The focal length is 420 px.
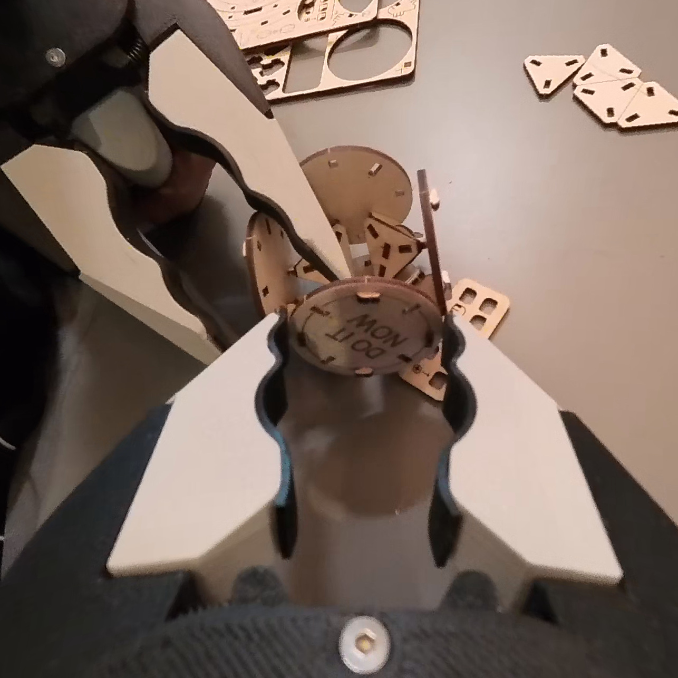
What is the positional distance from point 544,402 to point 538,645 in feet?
0.17

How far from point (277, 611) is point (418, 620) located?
0.058 ft

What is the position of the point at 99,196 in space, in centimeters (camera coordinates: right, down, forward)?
(-7.7, -4.6, 14.6)

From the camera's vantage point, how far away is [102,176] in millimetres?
146

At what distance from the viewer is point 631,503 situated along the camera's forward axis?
2.63 inches

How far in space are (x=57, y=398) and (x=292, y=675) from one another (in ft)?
0.77

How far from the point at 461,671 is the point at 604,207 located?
0.642 feet

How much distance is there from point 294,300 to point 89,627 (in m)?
0.13

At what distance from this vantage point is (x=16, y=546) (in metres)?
0.21

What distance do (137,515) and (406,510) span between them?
0.370ft

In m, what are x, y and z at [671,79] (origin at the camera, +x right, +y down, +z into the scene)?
(0.160, -0.124, 0.195)

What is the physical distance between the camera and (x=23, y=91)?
0.464 ft

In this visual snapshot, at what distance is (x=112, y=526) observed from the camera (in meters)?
0.07

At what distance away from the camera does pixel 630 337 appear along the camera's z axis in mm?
158

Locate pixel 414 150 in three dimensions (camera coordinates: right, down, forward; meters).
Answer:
(0.041, -0.100, 0.226)

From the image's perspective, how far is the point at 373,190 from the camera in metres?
0.17

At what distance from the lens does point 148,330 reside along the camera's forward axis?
0.767 feet

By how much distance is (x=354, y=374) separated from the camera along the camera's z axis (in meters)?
0.16
